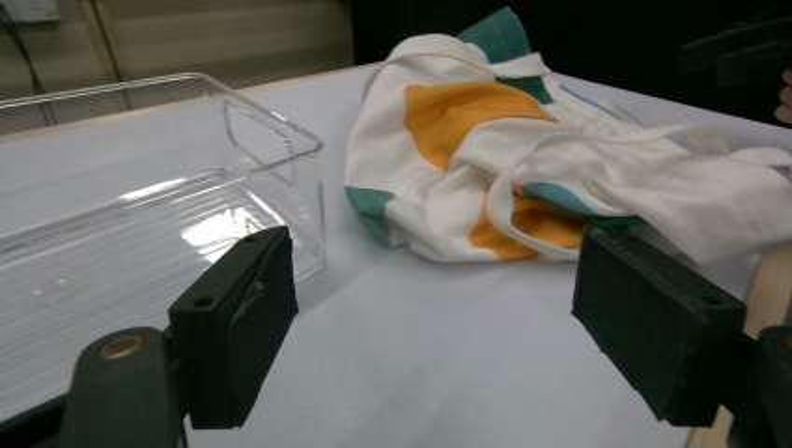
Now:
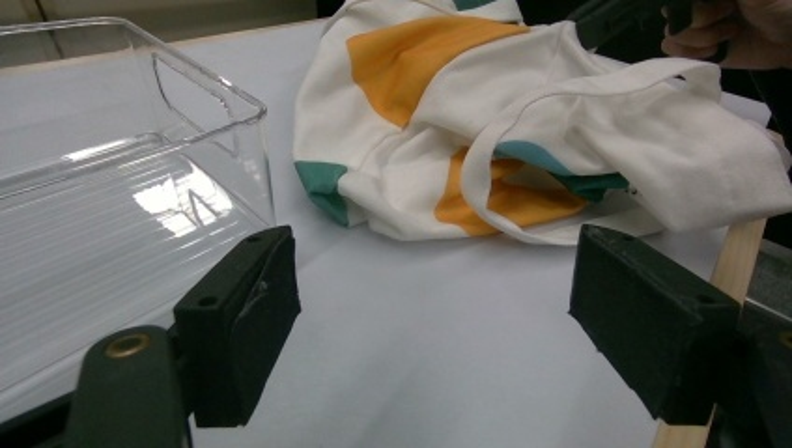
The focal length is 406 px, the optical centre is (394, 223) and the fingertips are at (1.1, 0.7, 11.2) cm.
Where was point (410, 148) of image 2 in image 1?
[449, 182]
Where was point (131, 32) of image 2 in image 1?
[207, 84]
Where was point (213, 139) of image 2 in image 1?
[273, 170]
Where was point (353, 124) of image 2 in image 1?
[401, 162]
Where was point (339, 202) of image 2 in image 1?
[382, 223]
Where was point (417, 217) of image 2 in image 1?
[454, 241]
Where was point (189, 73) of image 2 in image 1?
[256, 115]
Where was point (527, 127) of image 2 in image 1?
[548, 168]
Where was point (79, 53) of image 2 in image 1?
[154, 103]
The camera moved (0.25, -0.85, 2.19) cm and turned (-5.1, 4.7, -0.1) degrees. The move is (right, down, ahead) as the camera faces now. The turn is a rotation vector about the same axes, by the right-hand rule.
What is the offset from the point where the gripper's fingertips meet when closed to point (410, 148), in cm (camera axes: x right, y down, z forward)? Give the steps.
Match in image 1: (449, 182)
Lens distortion: small
With the camera's turn undone = (449, 182) rotated by (5.1, -4.7, 0.1) degrees = (416, 146)
Disparity in x = 416 - 410 = 6 px, too small to triangulate
Estimated depth ≈ 25.9 cm
Right of the camera = (x - centre x) · depth / focal length = (410 - 394) · 25.9 / 406 = 1.0 cm
Down from the camera = (y - centre y) · depth / focal length = (148 - 223) · 25.9 / 406 = -4.8 cm
From the fingertips = (right, down, depth) - fingertips = (1.0, -4.8, 25.9) - (1.1, 0.7, 11.2) = (-0.1, -5.5, 14.7) cm
Would closing now pinch that exact spot? no
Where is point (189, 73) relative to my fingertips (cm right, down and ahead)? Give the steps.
Match in image 1: (256, 115)
Lens distortion: small
With the camera's turn undone = (256, 115) rotated by (5.1, -4.7, 0.1) degrees = (213, 71)
Disparity in x = 213 - 189 = 24 px
Pixels from centre = 213 - 394 = -181 px
Depth = (focal length · move right - pixels from centre · move ahead) / disparity = (406 · 0.25 - (-181) · 2.19) / 24 = (101.5 - (-396.39)) / 24 = 497.89 / 24 = 20.7 cm
Right of the camera ≈ -10.5 cm
Down from the camera ≈ -7.8 cm
From the fingertips = (right, down, depth) - fingertips = (-10.5, -7.8, 20.7) - (1.1, 0.7, 11.2) = (-11.6, -8.5, 9.5) cm
Would closing now pinch that exact spot? no
